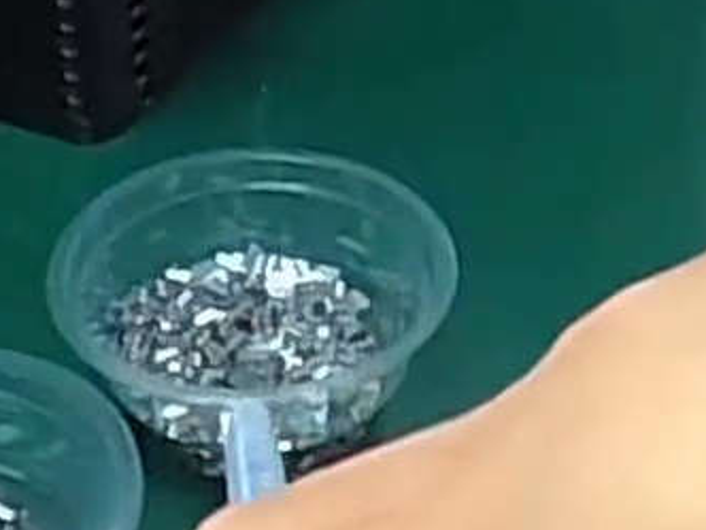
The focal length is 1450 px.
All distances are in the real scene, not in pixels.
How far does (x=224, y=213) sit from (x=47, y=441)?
0.108 m

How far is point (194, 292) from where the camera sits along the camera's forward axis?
1.484 feet

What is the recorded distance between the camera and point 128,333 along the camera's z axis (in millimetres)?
434

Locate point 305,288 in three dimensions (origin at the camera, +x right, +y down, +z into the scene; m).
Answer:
(-0.015, 0.007, 0.460)

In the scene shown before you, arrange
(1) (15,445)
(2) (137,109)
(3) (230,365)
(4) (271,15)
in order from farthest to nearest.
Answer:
(4) (271,15) → (2) (137,109) → (3) (230,365) → (1) (15,445)

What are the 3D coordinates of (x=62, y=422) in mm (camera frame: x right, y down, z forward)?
(-75, 41, 385)

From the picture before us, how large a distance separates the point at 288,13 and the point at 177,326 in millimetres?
291

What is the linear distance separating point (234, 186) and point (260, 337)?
0.051 metres

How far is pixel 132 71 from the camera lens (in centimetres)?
55.4

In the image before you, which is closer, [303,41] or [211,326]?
[211,326]

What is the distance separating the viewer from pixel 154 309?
44.5 centimetres

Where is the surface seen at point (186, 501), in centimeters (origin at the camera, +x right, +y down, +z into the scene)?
(-4.7, 6.6, 41.6)

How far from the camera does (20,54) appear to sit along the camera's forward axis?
542 millimetres

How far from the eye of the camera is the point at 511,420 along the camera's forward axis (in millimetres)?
201

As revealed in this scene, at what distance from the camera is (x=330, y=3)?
2.307 feet

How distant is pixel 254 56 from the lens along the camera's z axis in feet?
2.290

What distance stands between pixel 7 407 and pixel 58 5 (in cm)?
18.4

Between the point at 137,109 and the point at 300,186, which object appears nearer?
the point at 300,186

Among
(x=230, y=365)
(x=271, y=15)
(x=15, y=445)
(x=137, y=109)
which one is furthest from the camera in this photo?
(x=271, y=15)

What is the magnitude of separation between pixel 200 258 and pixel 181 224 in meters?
0.013

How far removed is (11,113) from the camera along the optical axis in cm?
56.6

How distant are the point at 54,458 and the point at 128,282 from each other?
83 millimetres
